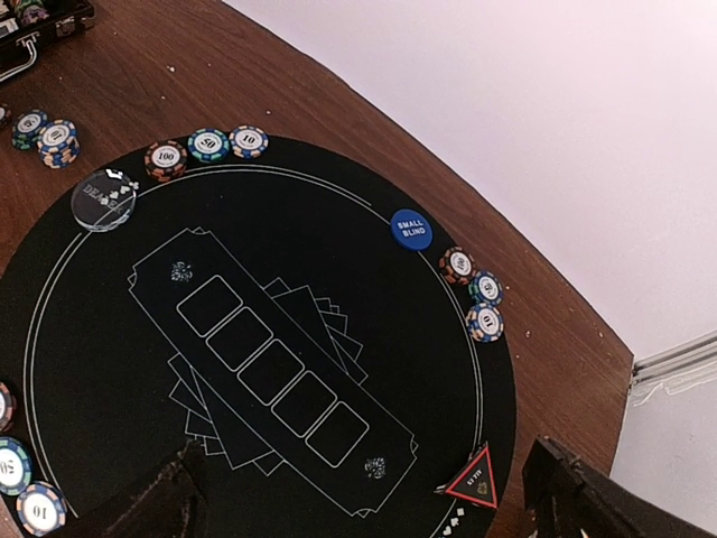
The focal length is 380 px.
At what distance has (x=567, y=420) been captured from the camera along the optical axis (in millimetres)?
372

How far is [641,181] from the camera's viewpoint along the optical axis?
34.4 centimetres

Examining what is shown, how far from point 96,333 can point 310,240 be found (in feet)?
0.661

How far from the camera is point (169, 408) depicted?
9.25 inches

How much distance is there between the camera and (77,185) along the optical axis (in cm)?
26.4

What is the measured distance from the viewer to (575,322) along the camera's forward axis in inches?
17.68

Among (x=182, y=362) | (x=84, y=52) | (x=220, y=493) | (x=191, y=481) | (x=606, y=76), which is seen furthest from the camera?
(x=84, y=52)

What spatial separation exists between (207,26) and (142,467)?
0.534 m

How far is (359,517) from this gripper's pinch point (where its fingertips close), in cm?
21.1

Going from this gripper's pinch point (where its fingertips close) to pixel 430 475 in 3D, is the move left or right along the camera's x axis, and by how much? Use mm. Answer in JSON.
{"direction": "right", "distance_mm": 55}

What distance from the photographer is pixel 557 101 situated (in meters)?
0.351

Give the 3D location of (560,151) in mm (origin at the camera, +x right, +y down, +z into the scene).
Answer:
(228, -132, 387)

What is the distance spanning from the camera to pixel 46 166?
266 millimetres

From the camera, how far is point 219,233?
0.310m

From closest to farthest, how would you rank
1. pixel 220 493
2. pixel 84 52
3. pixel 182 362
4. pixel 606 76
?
pixel 220 493, pixel 182 362, pixel 606 76, pixel 84 52

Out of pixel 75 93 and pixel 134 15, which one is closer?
pixel 75 93

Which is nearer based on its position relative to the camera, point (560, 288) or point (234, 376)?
point (234, 376)

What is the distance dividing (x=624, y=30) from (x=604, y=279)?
322 millimetres

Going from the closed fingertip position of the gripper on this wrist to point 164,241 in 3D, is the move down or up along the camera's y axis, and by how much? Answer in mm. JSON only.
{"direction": "up", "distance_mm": 75}

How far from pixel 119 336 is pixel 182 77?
306 mm

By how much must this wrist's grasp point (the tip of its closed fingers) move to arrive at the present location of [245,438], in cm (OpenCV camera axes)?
(-8.7, 7.1, 15.6)

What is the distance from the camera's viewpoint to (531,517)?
0.302 meters

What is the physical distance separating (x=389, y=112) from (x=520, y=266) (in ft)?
0.866

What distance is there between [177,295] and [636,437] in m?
0.600

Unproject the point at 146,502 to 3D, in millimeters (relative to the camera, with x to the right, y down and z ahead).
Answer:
(-46, 50, 60)

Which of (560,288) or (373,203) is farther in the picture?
(560,288)

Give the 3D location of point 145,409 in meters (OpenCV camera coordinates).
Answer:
(-0.155, 0.102, 0.227)
